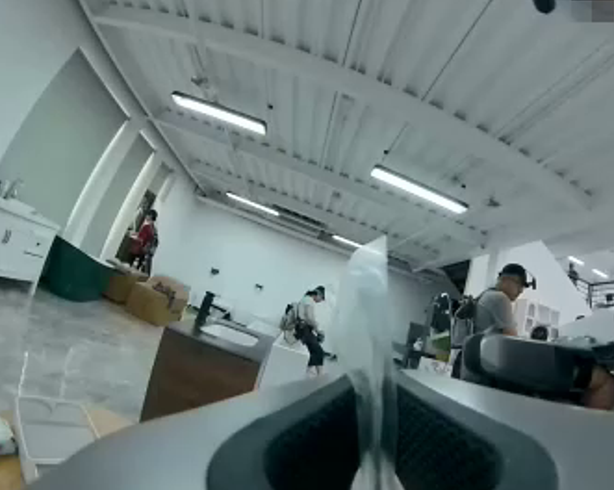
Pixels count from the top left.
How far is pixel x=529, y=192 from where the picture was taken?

around 2.57 meters

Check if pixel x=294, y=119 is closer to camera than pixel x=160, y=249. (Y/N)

Y

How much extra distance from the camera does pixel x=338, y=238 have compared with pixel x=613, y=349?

around 5.07 meters

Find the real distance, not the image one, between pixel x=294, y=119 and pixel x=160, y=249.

around 3.57 meters

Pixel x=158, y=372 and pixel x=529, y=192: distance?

around 3.72 meters

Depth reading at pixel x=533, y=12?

around 1.02 meters

